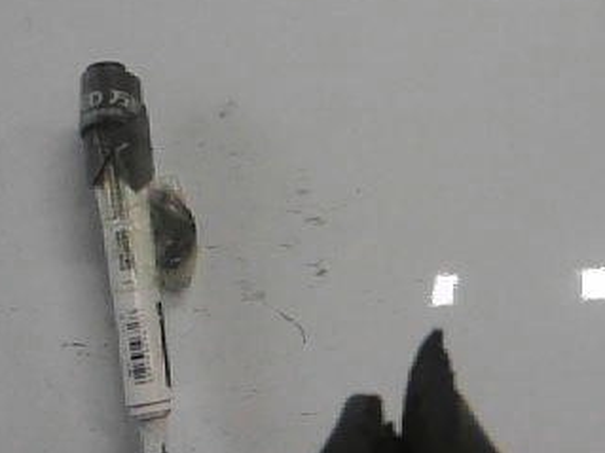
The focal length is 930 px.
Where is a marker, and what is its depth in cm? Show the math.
Position in the image: (114, 127)
Endpoints: (103, 64), (166, 441)
Size in pixels = √((166 - 103)² + (441 - 64)²) = 382 px
Physical size ≈ 12.4 cm
Distance = focal length · physical size / size in pixels = 930 · 12.4 / 382 = 30.2 cm
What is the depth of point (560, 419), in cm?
32.3
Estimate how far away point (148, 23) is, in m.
0.337
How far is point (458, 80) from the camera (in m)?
0.338
